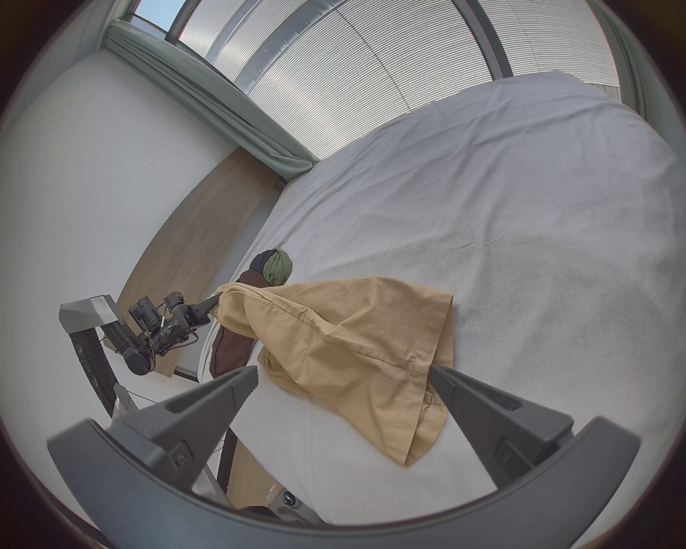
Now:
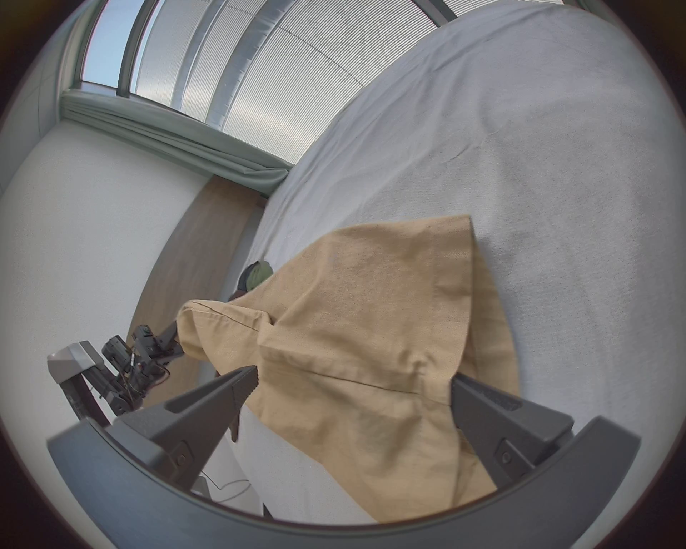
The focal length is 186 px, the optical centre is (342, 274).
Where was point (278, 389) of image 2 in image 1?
[323, 361]
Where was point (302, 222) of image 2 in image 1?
[330, 234]
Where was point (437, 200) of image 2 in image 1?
[439, 272]
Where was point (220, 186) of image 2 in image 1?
[243, 160]
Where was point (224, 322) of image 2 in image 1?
[274, 309]
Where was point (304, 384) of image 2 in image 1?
[349, 359]
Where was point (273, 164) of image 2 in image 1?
[300, 153]
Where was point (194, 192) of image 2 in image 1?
[217, 159]
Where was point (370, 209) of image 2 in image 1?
[396, 256]
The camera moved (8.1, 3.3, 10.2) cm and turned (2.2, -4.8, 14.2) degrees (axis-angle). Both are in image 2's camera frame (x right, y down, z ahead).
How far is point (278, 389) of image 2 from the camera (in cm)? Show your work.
In image 1: (323, 361)
Lens distortion: too large to triangulate
Depth ≈ 13.6 cm
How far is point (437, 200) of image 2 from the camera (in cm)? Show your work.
In image 1: (439, 272)
Lens distortion: too large to triangulate
Depth ≈ 14.5 cm
